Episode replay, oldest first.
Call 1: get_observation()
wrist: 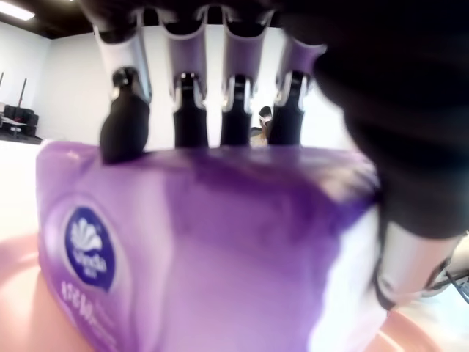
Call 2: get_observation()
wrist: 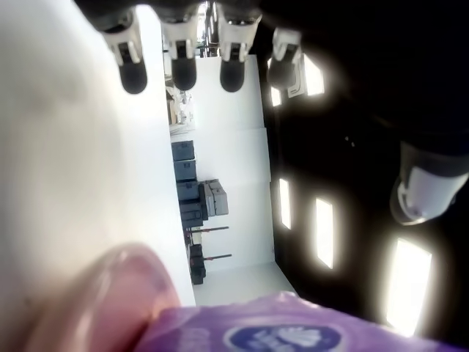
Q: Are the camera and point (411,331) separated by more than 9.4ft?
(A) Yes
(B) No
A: (B)
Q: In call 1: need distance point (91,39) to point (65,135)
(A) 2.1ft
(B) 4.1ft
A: (B)
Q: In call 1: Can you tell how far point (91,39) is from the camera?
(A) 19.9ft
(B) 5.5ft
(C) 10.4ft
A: (C)
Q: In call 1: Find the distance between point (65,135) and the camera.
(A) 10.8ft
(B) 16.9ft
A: (A)
